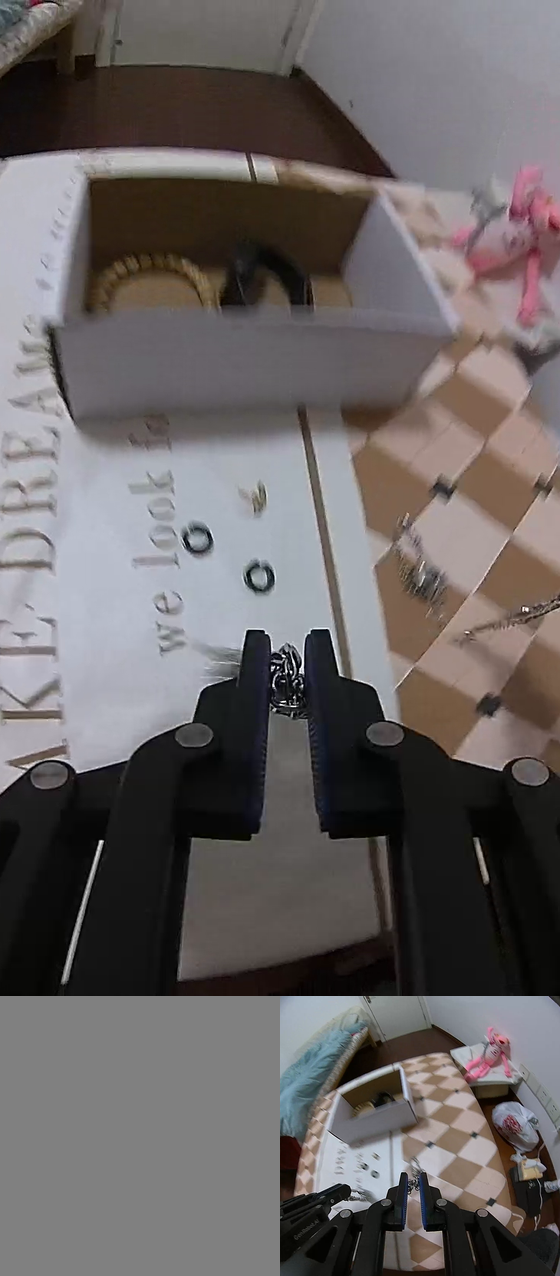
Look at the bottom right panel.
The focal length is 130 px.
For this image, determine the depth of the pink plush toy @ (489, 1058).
24.7 in.
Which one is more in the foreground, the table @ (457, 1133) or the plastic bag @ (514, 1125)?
The table.
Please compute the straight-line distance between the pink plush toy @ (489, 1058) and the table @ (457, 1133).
27.7 in.
